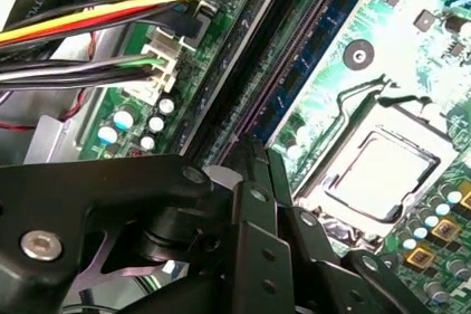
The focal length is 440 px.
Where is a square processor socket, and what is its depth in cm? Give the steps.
Location: (391, 155)
Endpoints: (342, 223), (418, 118)
Size in pixels = √((418 - 342)² + (223 - 118)²) = 130 px
Actual size ≈ 5.6 cm
Depth = focal length × actual size / size in pixels = 440 × 5.6 / 130 = 19.0 cm
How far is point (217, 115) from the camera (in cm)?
17.9
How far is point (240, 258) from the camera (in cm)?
8.7
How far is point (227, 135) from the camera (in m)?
0.184
